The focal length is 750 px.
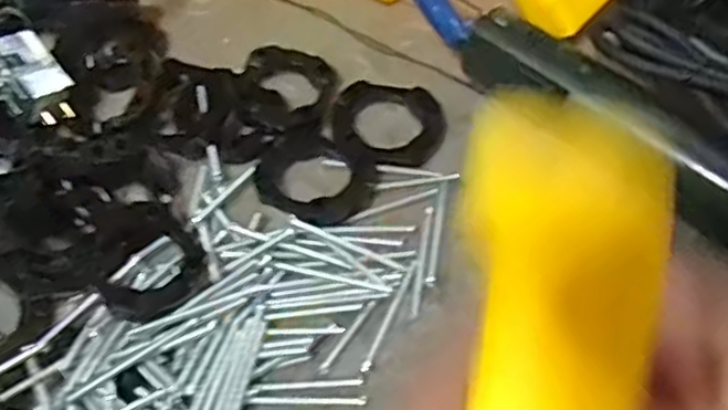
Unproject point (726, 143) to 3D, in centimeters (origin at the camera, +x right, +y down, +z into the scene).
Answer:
(16.7, -2.7, 36.7)

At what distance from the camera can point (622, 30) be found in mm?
388

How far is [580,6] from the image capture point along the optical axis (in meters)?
0.43

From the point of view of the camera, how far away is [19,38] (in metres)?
0.37

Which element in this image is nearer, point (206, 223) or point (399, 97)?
point (206, 223)

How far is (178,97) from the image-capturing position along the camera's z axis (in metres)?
0.41

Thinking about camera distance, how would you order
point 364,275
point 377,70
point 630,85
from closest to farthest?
point 364,275, point 630,85, point 377,70

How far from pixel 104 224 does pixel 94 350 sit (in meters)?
0.06

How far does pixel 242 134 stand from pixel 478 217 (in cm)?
12.9

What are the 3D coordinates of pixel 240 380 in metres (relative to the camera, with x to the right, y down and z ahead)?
(-0.054, 0.076, 0.317)

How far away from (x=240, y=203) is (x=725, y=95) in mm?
235

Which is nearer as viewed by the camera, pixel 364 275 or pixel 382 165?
pixel 364 275

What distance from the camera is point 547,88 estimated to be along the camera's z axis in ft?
1.29

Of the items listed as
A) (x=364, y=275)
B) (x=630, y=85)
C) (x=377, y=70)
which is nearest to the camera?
(x=364, y=275)

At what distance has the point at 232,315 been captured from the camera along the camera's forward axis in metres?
0.33

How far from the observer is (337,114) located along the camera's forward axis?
1.331ft

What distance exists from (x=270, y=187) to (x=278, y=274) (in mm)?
49

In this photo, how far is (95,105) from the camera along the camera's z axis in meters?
0.41

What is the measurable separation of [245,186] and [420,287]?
10.4 centimetres

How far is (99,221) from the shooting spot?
341 mm

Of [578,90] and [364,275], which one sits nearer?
[364,275]

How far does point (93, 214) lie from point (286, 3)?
0.19m

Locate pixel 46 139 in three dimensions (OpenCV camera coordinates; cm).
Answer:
(-16.6, -3.4, 38.1)
